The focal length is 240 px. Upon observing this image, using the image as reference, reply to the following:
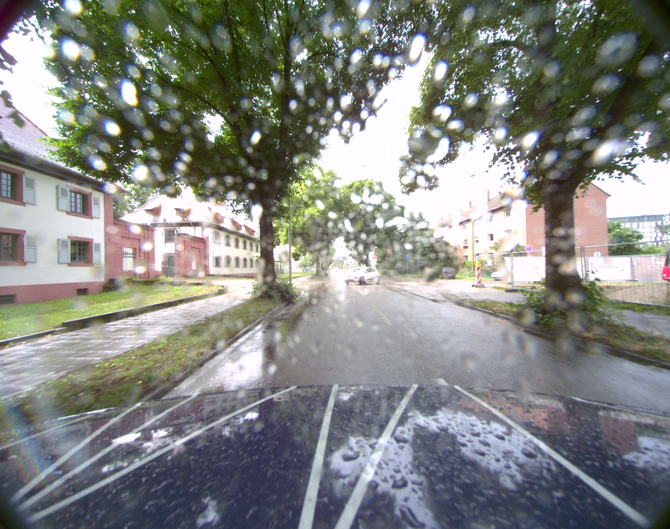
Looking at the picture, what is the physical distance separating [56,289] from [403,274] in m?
32.8

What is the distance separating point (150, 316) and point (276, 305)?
13.3 ft

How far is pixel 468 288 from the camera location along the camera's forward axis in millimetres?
15362

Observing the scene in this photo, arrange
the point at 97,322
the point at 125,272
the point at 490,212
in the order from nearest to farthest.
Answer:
the point at 97,322 < the point at 125,272 < the point at 490,212

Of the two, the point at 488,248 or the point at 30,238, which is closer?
the point at 30,238

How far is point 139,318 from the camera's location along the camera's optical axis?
7512 millimetres

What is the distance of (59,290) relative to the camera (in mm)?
12922

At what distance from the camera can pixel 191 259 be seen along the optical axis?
83.2ft

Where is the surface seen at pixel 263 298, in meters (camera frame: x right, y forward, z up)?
(-2.98, 9.55, -1.28)

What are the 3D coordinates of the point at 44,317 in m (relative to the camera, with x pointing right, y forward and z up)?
(-8.74, 7.04, -1.50)

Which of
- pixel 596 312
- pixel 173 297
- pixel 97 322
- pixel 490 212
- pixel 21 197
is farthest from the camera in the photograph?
pixel 490 212

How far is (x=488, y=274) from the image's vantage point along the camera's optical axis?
89.8ft

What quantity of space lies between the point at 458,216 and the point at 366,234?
68.8ft

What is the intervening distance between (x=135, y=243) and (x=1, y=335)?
15.7 meters

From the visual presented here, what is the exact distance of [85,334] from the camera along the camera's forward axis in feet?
19.0

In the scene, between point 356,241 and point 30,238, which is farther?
point 356,241

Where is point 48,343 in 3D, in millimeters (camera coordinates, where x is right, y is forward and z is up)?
(-6220, 5086, -1654)

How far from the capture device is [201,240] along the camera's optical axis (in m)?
26.8

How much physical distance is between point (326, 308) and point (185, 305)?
5.82m

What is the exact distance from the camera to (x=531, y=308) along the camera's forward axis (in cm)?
634

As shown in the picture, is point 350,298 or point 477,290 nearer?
point 350,298

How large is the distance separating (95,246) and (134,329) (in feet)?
43.9

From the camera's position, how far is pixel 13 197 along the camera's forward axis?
11.4 m
